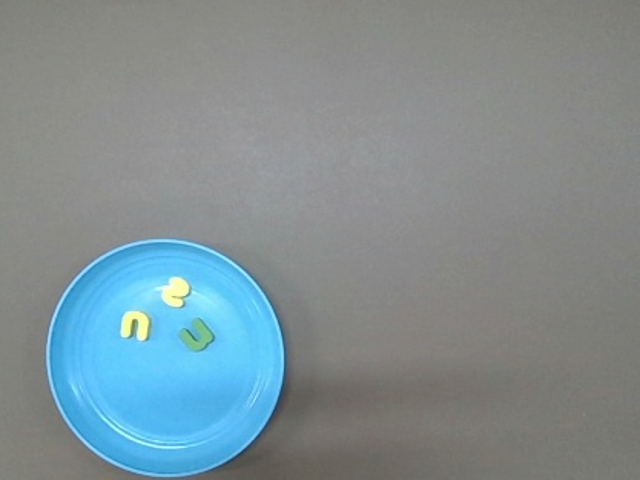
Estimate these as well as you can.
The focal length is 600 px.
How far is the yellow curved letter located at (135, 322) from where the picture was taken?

489mm

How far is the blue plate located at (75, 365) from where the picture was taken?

482mm

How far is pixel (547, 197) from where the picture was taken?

515mm

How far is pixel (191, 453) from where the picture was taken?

480mm

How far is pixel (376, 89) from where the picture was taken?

513mm

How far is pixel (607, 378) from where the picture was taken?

511mm

